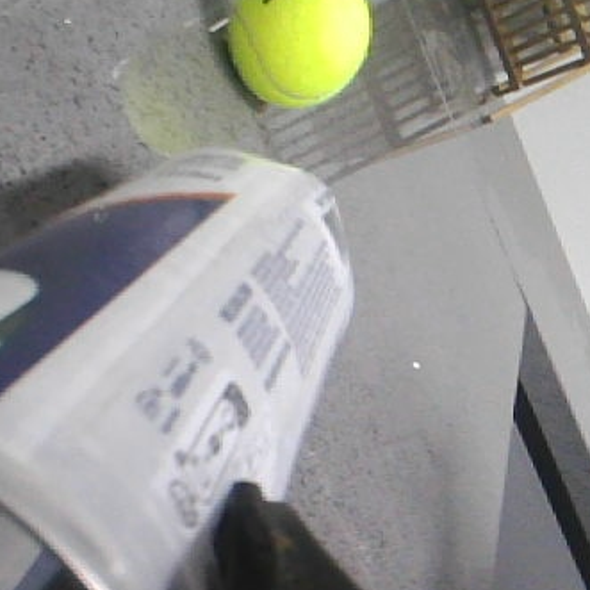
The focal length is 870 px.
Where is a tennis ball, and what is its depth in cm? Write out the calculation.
Position in the image: (298, 27)
Endpoints: (229, 40), (369, 40)
Apparent size = 369 - 229 = 140 px
True size: about 6.5 cm
Distance = focal length * true size / apparent size = 870 * 6.5 / 140 = 40.4 cm
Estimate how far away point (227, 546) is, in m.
0.11
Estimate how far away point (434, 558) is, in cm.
44.3
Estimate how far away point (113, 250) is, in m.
0.14
